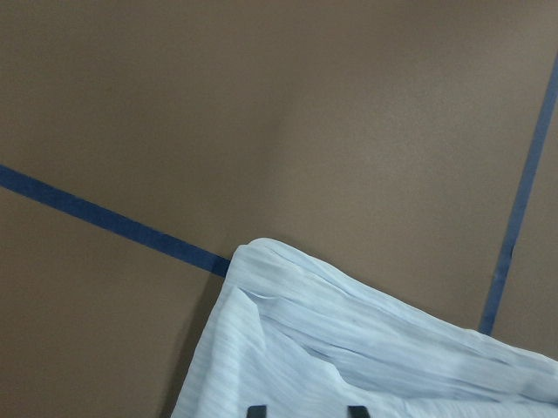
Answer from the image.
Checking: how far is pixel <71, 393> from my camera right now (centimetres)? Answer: 19.9 centimetres
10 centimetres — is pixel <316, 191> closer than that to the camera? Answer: no
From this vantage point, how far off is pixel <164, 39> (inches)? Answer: 8.9 inches
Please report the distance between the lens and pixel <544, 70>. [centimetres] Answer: 28.6 centimetres
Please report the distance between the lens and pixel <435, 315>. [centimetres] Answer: 24.7 centimetres
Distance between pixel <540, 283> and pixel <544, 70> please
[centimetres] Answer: 14.9 centimetres
